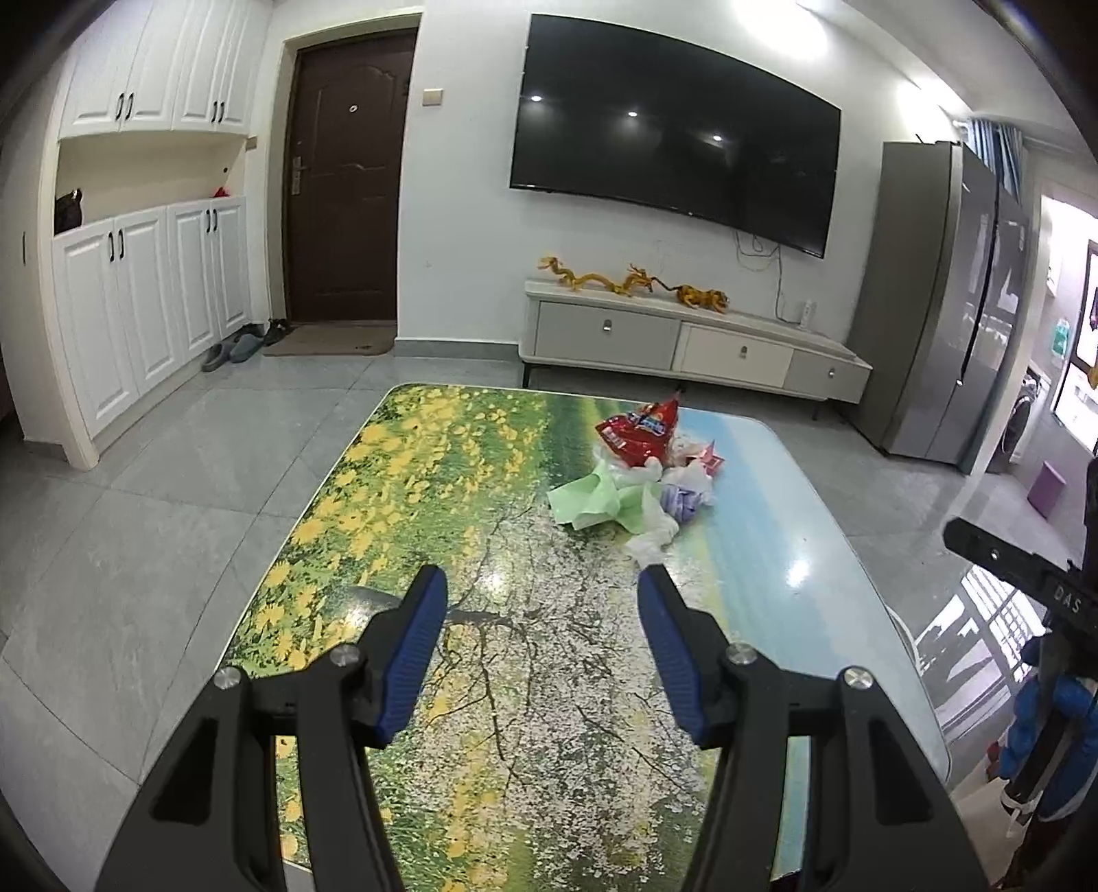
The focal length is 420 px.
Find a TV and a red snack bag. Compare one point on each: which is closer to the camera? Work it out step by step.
TV: pixel (635, 116), depth ≈ 128.3 cm
Red snack bag: pixel (635, 435), depth ≈ 41.4 cm
Depths: 41.4 < 128.3
Closer to the camera: red snack bag
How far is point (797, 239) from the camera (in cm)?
156.3
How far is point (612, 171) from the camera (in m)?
1.44
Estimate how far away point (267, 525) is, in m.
0.94
